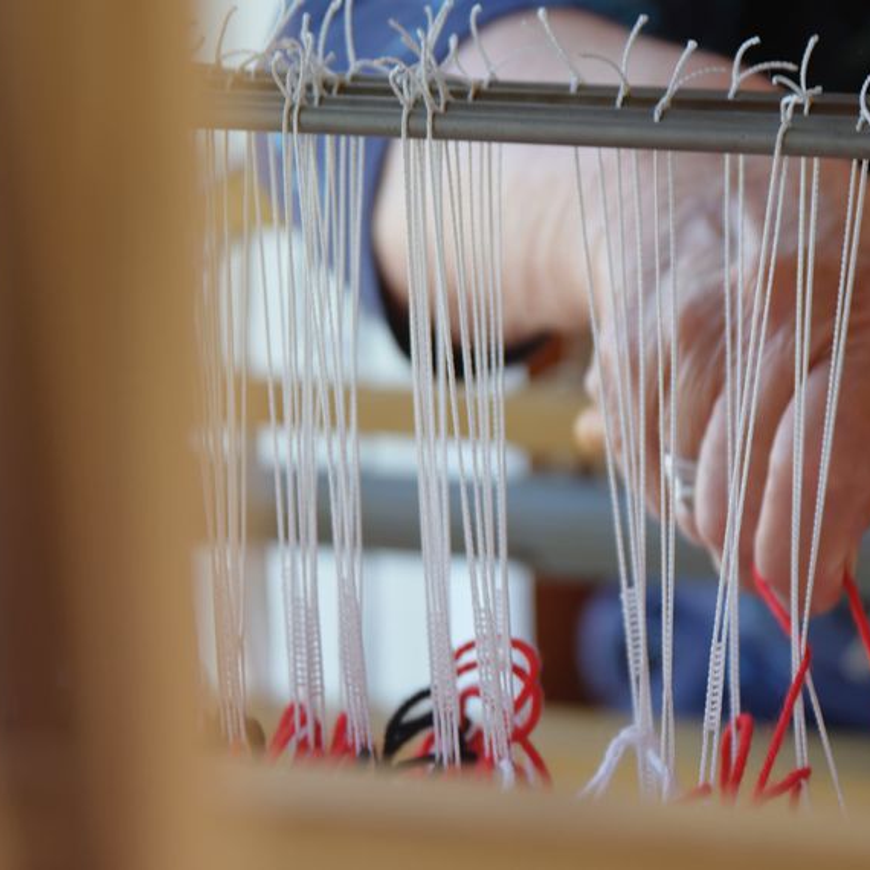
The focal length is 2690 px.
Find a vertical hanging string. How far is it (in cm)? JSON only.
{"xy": [225, 428], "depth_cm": 94.6}
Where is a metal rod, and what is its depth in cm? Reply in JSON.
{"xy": [672, 128], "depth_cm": 83.0}
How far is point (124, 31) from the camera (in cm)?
45.3
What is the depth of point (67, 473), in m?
0.457
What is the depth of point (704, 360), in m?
0.997
